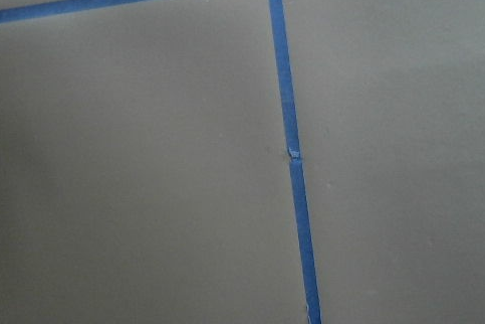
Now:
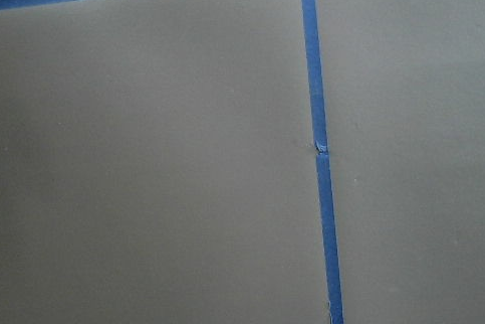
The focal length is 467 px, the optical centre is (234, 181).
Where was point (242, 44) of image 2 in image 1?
[213, 54]
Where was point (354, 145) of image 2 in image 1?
[327, 150]
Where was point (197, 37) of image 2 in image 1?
[168, 49]
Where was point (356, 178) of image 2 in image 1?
[330, 183]
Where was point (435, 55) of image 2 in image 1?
[403, 60]
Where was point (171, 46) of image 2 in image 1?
[143, 59]
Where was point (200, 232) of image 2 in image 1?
[178, 241]
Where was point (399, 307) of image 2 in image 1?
[375, 309]
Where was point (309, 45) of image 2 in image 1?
[279, 54]
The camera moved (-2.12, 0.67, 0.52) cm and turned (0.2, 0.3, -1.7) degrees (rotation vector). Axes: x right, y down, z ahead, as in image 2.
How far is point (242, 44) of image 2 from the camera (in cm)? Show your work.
In image 1: (213, 54)
Lens distortion: small
Without the rotation = (213, 54) rotated by (-0.2, -0.3, 1.7) degrees = (214, 55)
Parallax in x = 214 - 242 = -28 px
Pixels from centre = 214 - 234 = -20 px
Depth = (focal length · move right - pixels from centre · move ahead) / parallax = (467 · (-2.12) - (-20) · 0.52) / (-28) = (-990.04 - (-10.4)) / (-28) = -979.64 / (-28) = 35.0 cm
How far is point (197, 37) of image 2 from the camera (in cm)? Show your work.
In image 1: (168, 49)
Lens distortion: small
Without the rotation = (168, 49) rotated by (-0.2, -0.3, 1.7) degrees = (169, 49)
Parallax in x = 169 - 197 = -28 px
Pixels from centre = 169 - 234 = -65 px
Depth = (focal length · move right - pixels from centre · move ahead) / parallax = (467 · (-2.12) - (-65) · 0.52) / (-28) = (-990.04 - (-33.8)) / (-28) = -956.24 / (-28) = 34.2 cm
